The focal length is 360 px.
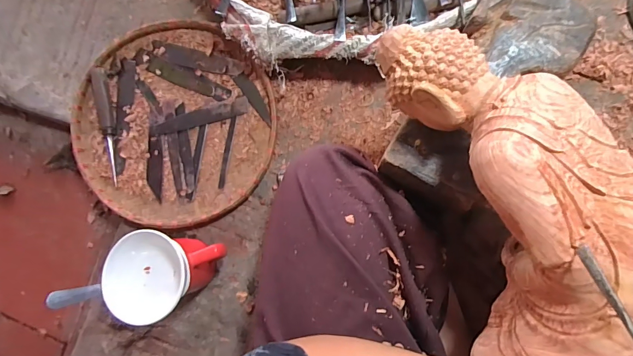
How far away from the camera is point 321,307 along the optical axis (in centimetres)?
34.6

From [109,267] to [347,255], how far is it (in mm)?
267

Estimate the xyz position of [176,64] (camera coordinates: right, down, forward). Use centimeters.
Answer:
(-20.5, -16.7, 52.4)

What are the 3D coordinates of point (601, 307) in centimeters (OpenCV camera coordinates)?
(18.0, 8.2, 22.6)

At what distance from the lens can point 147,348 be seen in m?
0.51

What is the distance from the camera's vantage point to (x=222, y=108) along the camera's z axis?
1.688ft

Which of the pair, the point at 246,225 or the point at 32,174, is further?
the point at 32,174

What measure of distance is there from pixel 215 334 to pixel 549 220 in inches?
17.54

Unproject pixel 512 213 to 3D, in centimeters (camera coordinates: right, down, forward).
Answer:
(12.4, 2.3, 22.6)

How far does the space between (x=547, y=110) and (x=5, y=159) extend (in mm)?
790

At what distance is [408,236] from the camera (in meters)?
0.34

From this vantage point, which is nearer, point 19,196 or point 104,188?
point 104,188

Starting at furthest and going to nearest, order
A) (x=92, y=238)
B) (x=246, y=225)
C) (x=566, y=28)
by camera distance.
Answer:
(x=92, y=238) → (x=246, y=225) → (x=566, y=28)

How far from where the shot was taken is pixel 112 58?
1.724ft

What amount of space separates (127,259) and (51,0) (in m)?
0.43

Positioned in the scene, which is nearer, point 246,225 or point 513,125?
point 513,125

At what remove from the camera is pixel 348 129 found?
48.8 centimetres

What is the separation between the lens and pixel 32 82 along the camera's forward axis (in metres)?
0.55

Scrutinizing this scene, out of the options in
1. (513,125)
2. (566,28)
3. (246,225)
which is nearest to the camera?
(513,125)

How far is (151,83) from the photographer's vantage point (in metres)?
0.53

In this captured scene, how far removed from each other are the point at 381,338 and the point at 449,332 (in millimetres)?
86

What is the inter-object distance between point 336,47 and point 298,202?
0.646ft

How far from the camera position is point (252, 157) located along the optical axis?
50.7 centimetres
